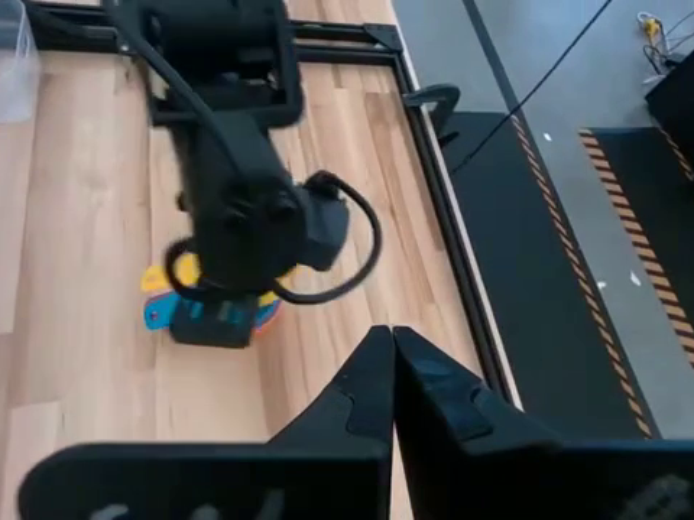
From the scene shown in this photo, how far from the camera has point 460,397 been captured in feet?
0.229

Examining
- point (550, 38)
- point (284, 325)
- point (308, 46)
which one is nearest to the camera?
point (284, 325)

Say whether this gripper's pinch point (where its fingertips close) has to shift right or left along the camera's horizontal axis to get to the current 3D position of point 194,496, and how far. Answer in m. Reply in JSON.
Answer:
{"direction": "left", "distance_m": 0.023}

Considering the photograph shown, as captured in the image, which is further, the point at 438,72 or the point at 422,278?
the point at 438,72

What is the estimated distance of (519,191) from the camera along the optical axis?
1998mm

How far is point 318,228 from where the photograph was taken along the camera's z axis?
13.29 inches

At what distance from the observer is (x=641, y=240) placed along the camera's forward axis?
6.682 ft

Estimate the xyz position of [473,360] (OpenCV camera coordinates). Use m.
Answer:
(0.164, 0.130, 0.602)

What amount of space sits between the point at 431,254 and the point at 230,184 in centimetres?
46.8

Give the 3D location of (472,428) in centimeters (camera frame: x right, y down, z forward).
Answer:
(1.6, 2.2, 6.1)

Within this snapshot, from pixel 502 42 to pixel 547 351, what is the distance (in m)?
1.728

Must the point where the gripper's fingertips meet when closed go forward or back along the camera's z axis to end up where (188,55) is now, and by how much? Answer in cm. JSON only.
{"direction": "forward", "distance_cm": 13.7}

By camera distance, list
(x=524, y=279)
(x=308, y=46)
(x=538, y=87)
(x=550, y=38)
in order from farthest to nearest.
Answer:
1. (x=550, y=38)
2. (x=538, y=87)
3. (x=524, y=279)
4. (x=308, y=46)

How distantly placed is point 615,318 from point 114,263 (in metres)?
1.837

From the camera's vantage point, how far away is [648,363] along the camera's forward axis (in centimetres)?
174.9

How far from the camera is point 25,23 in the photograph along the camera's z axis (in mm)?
586

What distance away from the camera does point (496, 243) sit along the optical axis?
183.8 centimetres

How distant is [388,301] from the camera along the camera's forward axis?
0.611 meters

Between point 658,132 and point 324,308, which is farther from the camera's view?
point 658,132

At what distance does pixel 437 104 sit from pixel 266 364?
0.510 metres

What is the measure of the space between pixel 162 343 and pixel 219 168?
351mm

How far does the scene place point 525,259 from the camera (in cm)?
183.4

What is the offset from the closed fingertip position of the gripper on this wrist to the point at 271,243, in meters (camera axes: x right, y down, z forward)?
(-0.051, -0.028, 0.140)

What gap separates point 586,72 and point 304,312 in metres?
2.625

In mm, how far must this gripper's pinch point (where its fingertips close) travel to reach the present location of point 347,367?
30

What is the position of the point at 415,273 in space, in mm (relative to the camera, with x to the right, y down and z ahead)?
(94, 19, 640)

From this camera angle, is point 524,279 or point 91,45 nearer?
point 91,45
